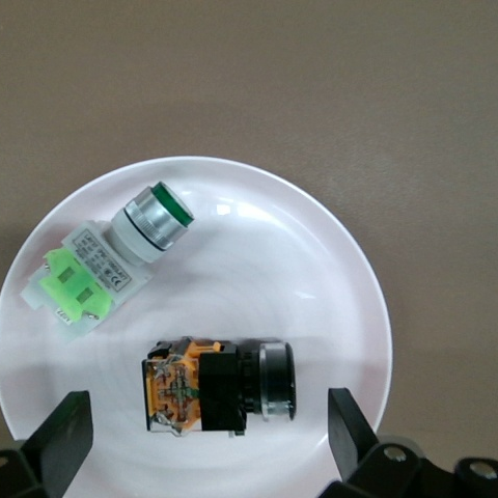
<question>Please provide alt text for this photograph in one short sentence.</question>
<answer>Two push-button switches, one with green parts and one with orange and black parts, lie on a white plate before a robotic gripper.</answer>
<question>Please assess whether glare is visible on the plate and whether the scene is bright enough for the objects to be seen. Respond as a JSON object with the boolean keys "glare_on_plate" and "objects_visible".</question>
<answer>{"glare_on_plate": true, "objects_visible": true}</answer>
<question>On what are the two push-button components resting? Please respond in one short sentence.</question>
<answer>The two push-button components are resting on a round white plate.</answer>
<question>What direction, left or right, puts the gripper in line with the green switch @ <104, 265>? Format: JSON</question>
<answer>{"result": "left"}</answer>
